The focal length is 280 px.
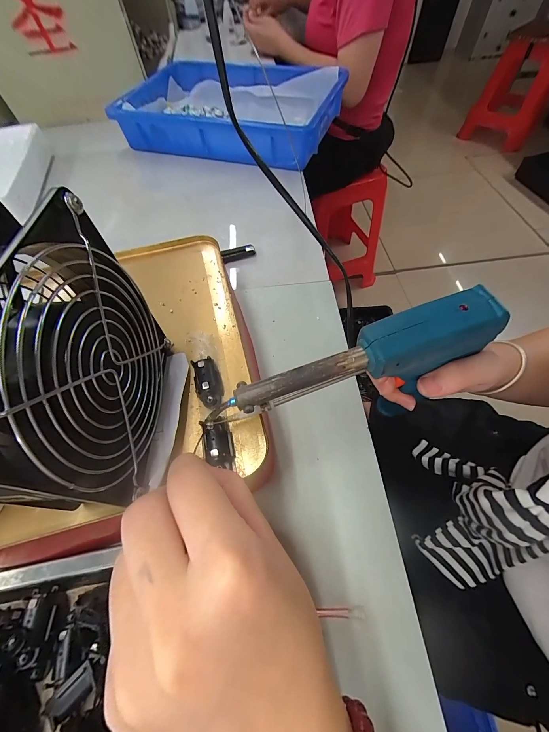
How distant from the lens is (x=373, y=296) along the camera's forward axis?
1.42 meters

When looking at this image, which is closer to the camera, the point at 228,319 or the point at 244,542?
the point at 244,542

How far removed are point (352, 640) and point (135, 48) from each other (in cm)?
87.7

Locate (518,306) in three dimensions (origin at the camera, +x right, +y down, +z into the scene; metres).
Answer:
(1.270, -0.312, 1.454)

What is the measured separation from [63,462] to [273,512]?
14.8 cm

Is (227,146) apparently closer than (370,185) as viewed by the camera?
Yes

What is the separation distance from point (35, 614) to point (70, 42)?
82.7 centimetres

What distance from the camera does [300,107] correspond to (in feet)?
1.84

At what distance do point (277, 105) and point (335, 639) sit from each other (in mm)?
801

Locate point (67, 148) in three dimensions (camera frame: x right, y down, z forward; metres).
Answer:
(-0.401, -0.422, 0.542)

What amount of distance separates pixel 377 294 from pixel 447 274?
380 millimetres

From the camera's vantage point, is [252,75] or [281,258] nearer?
[281,258]

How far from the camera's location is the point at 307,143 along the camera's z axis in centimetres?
41.6

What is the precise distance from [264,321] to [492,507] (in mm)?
255

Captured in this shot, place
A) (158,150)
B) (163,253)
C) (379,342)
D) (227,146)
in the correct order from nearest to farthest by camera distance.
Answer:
1. (379,342)
2. (163,253)
3. (227,146)
4. (158,150)

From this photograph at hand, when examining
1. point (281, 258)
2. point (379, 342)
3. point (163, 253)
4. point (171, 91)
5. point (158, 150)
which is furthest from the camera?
point (171, 91)

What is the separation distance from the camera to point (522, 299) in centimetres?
144.3

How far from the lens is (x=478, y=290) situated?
16.4cm

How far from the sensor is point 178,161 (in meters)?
0.50

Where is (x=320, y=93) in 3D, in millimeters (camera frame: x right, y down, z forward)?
(89, -522, 536)

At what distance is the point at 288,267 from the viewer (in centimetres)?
34.5

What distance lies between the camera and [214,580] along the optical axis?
0.08 metres

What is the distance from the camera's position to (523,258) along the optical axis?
1.41 meters
